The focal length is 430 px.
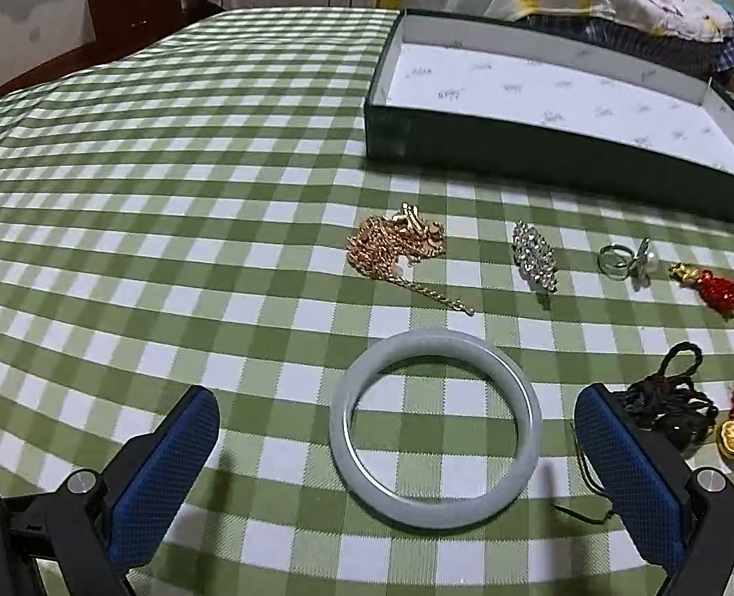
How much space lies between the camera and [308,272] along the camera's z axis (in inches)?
7.06

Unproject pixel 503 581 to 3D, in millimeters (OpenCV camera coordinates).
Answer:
(39, 87, 106)

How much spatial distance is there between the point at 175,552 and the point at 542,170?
0.781 ft

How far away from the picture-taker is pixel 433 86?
28.7 cm

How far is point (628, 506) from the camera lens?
74mm

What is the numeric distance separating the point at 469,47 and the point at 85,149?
0.34m

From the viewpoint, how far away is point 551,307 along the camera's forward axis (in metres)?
0.17

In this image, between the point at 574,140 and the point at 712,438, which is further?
the point at 574,140

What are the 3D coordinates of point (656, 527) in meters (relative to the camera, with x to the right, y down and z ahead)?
(0.055, 0.047, 0.062)

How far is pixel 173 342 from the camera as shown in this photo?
0.515 ft

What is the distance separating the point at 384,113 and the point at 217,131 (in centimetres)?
11.8

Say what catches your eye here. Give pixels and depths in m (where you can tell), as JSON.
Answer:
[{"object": "gold chain", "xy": [398, 252]}, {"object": "green tray", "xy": [579, 167], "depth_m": 0.204}, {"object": "round table", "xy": [117, 209], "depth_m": 0.205}, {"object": "pale jade bangle", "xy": [435, 428]}]

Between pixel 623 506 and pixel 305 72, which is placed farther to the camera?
pixel 305 72

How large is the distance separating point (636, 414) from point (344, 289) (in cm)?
12.3

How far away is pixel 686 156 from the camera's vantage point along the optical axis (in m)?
0.25

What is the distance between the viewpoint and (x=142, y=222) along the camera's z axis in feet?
0.65

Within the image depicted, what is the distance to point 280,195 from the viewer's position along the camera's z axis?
0.21m

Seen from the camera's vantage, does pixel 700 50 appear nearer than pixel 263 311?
No
